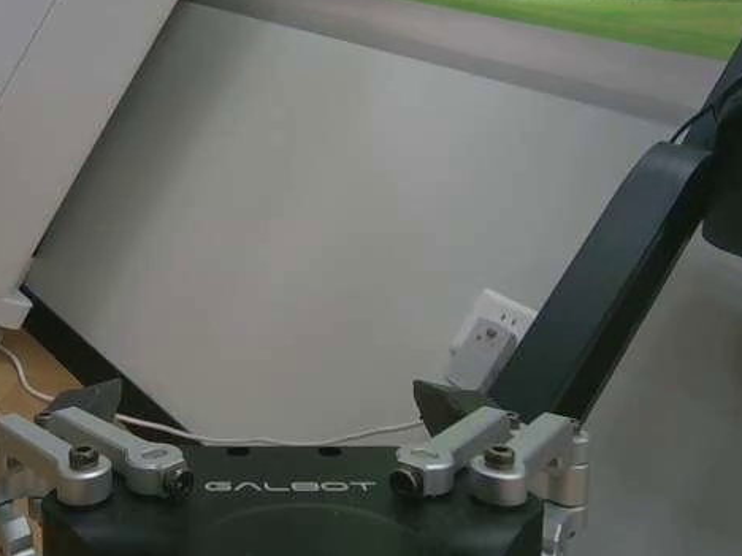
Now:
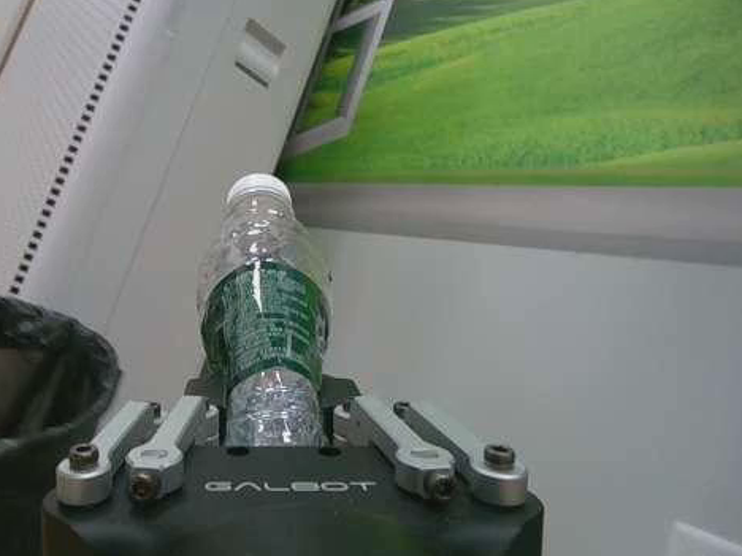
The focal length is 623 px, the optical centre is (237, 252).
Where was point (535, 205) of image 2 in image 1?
[447, 26]
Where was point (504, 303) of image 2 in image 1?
[399, 108]
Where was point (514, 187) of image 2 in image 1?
[433, 7]
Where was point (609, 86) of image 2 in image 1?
out of view
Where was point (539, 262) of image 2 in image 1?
[437, 77]
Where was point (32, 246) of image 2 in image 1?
out of view
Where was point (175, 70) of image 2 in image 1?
out of view
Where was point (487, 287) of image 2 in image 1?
[387, 93]
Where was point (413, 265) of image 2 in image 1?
[324, 63]
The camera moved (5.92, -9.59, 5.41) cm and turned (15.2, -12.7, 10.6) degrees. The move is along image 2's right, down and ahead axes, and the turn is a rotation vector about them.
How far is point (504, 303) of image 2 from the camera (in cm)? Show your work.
In image 1: (399, 108)
Lens distortion: small
Without the rotation = (399, 108) rotated by (-15.2, 12.7, -10.6) degrees = (533, 229)
Parallax in y = 229 - 303 = -74 px
Pixels from centre = 229 - 252 = -23 px
Depth = (focal length * move down - pixels from centre * move ahead) / parallax = (623 * (-9.59) - (-23) * 5.41) / (-74) = (-5974.57 - (-124.43)) / (-74) = -5850.14 / (-74) = 79.1 cm
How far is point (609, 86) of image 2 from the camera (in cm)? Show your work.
In image 1: out of view, so can't triangulate
Estimated depth: about 77.8 cm
